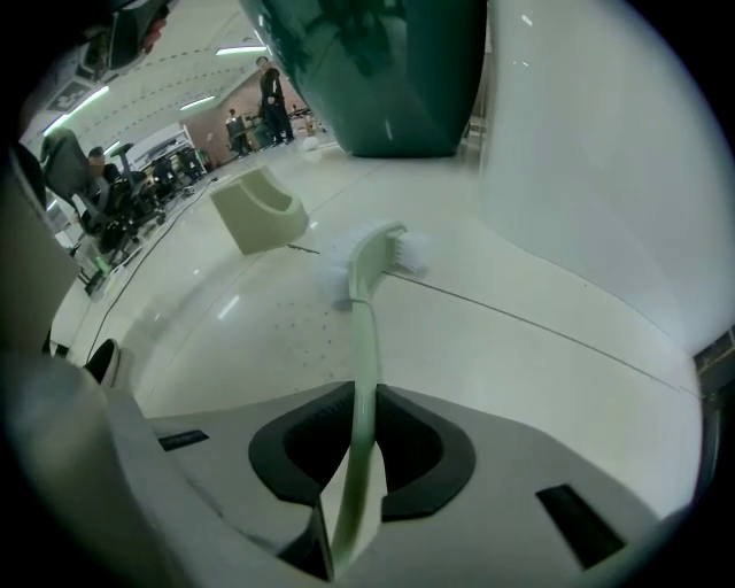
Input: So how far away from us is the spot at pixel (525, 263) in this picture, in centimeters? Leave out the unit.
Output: 19.2
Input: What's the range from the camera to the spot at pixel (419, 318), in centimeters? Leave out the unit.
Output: 16.9
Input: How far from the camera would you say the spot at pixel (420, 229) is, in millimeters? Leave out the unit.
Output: 265
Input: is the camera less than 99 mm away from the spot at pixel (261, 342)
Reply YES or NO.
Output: NO
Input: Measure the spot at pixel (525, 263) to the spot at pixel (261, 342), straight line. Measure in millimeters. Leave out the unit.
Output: 356
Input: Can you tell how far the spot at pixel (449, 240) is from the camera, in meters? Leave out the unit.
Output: 0.240
